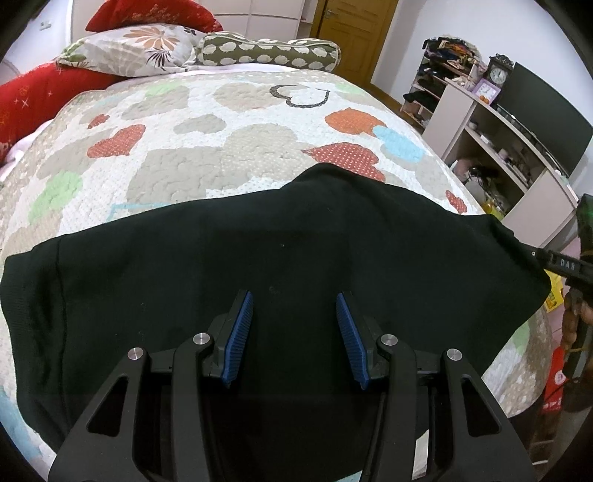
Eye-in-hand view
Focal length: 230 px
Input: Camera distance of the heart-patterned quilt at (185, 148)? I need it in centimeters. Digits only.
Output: 21.7
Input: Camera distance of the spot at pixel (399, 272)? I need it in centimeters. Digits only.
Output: 14.7
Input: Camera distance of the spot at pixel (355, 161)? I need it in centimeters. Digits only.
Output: 24.9
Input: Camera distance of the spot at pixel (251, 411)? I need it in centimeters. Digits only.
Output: 8.5
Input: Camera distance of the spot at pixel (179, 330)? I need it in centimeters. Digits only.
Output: 10.4
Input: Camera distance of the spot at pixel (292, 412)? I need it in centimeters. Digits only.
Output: 8.7
